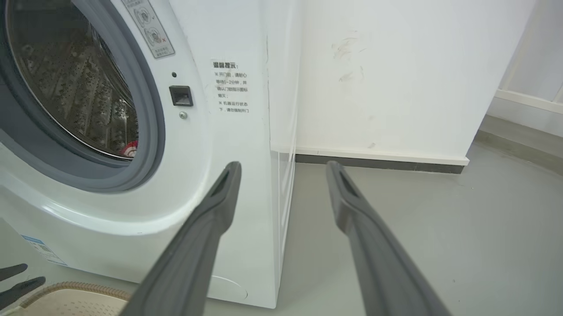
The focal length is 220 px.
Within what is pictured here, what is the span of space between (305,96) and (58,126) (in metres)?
0.690

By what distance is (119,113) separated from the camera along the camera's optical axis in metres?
0.633

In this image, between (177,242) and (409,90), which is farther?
(409,90)

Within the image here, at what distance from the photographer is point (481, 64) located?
67.2 centimetres

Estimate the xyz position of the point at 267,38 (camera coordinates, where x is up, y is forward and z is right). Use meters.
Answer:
(0.099, 0.181, -0.011)

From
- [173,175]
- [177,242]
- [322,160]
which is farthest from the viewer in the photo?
[322,160]

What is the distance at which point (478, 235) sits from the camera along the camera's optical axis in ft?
2.091

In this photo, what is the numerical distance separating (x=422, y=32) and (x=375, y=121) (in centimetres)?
31.3

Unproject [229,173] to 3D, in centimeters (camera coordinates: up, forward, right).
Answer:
(-0.8, 9.9, -2.3)

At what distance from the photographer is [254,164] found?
24.8 cm

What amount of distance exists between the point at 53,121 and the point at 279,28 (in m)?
0.473

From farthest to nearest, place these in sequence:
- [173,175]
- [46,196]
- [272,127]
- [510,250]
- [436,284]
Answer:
[510,250], [436,284], [46,196], [173,175], [272,127]

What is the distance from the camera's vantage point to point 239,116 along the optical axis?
0.711 feet

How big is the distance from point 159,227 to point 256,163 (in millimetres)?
228

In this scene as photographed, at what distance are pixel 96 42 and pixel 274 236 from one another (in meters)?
0.706

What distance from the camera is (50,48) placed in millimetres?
475

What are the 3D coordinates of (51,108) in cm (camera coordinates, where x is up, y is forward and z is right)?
(9.3, 40.2, -44.5)

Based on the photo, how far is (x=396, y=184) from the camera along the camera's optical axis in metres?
0.838

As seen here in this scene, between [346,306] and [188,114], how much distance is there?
0.528 m

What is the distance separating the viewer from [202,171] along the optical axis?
0.922 ft

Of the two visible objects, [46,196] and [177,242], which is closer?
[177,242]

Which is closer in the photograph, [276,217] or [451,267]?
[276,217]

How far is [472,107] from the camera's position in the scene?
74.3cm
